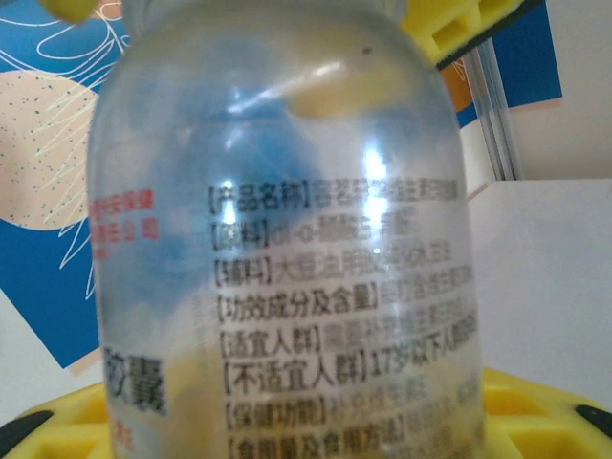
closer one? point <79, 48> / the vial near <287, 239>
Tell me briefly.
That would be the vial near <287, 239>.
Can you see whether point <354, 275> or point <81, 380> is farther from the camera? Tell me briefly.
The more distant is point <81, 380>.
Point <533, 320> and point <537, 208>: which one is nearer to the camera? Tell me briefly.
It looks like point <533, 320> is nearer.
Let me know the depth of point <554, 288>. No need to be exact. Tell me briefly.
The depth is 42 centimeters.
Is point <2, 146> less than 25 centimeters from the camera? Write 1 for yes and 0 for no.
0
need distance point <2, 146> to the vial near <287, 239>
No need to be exact. Tell me briefly.
It comes to 49 centimeters.
what's the real distance point <79, 48> to point <537, 208>
No need to be exact. Tell me briefly.
It's about 67 centimeters.
